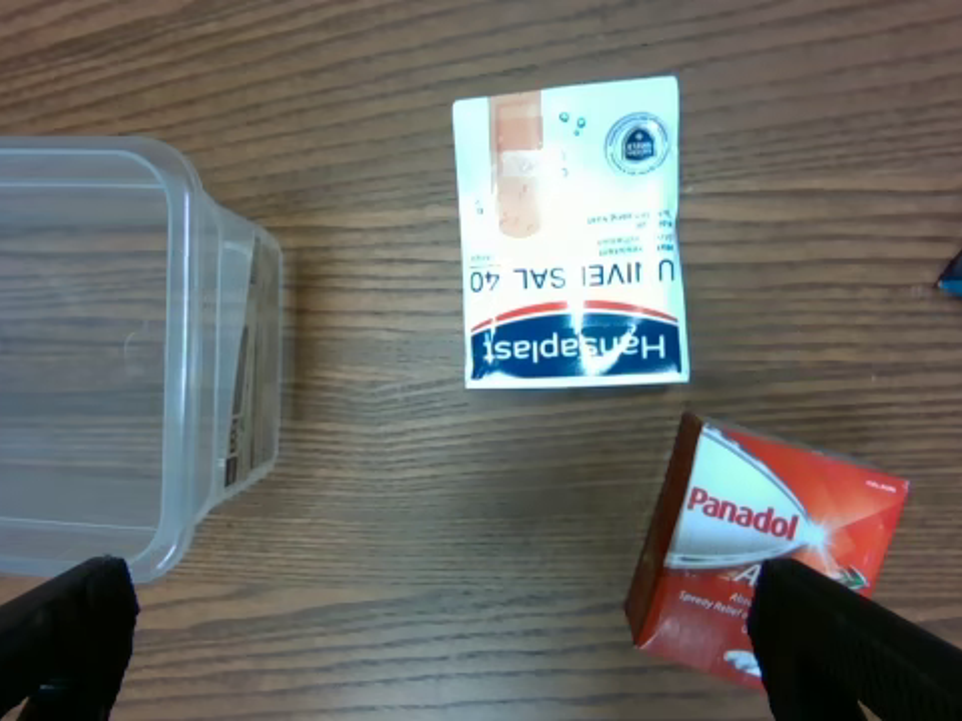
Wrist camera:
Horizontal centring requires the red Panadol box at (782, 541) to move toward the left.
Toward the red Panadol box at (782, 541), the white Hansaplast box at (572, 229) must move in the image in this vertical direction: down.
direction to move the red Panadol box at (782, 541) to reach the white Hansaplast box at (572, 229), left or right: left
